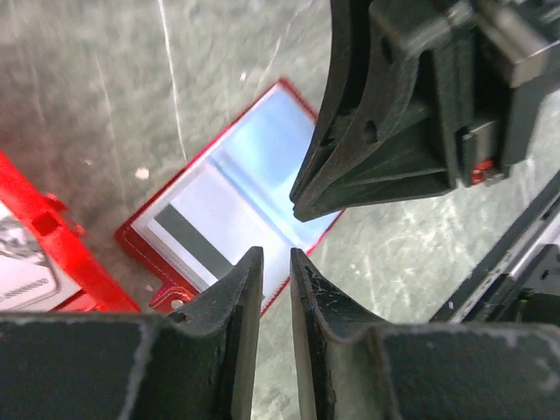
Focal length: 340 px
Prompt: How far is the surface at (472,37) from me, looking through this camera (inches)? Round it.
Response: approximately 3 in

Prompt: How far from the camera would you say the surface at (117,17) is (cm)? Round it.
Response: approximately 21 cm

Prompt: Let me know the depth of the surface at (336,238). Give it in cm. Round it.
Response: approximately 26 cm

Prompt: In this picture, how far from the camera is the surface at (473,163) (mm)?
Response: approximately 134 mm

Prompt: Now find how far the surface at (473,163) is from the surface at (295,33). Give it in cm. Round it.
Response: approximately 19 cm

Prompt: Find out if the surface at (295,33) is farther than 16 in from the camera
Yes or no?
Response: no

